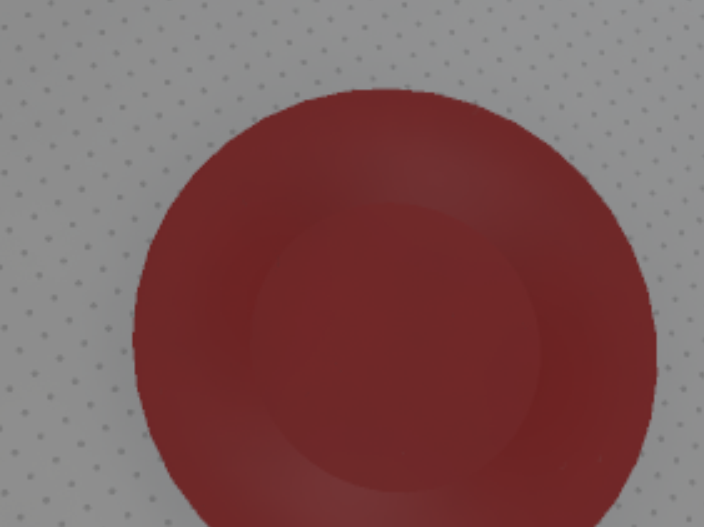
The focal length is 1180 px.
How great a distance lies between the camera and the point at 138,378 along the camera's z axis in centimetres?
42.7

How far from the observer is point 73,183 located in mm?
462

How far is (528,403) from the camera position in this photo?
461 mm

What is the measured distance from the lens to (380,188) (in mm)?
474

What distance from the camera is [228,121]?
0.478m

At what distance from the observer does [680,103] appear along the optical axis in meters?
0.512

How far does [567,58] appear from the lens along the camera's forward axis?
51.0 centimetres

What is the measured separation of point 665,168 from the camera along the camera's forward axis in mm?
503
